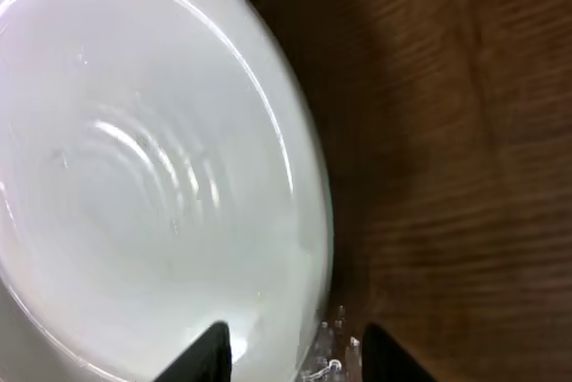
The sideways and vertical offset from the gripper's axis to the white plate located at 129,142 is 6 cm to the left and 4 cm up.
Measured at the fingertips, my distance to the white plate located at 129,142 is 9 cm.
